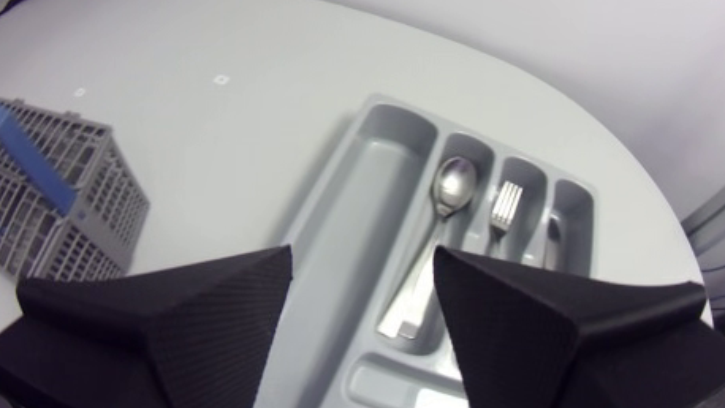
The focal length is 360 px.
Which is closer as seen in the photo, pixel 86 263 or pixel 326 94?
pixel 86 263

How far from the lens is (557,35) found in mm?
484

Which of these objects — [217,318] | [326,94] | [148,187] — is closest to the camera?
[217,318]

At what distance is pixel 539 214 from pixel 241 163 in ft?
1.046

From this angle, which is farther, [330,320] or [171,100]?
[171,100]

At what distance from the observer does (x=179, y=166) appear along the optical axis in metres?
0.362

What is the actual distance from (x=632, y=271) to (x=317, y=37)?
0.563m

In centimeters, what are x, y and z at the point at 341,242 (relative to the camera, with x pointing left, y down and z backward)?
(2.0, 3.7, -34.4)

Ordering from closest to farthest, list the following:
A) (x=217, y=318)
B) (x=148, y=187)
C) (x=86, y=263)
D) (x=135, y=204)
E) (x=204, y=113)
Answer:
(x=217, y=318), (x=86, y=263), (x=135, y=204), (x=148, y=187), (x=204, y=113)

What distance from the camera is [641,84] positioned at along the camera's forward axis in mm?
478

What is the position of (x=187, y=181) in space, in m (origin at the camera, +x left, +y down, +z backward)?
(0.188, -0.021, -0.355)

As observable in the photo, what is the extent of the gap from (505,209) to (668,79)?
45.1 centimetres

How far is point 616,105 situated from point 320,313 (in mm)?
626

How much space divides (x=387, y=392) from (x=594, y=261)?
0.762 feet

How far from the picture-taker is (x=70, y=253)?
203 mm

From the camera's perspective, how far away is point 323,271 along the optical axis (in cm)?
32.7

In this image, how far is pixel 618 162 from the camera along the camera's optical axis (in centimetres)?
46.0

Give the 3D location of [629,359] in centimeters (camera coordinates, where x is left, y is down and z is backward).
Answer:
(-4.2, 2.6, -4.2)

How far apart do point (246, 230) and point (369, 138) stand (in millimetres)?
168

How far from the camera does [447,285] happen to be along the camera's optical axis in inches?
4.34

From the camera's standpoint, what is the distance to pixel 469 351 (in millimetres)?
93

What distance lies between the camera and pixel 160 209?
333 millimetres

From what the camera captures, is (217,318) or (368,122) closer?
(217,318)
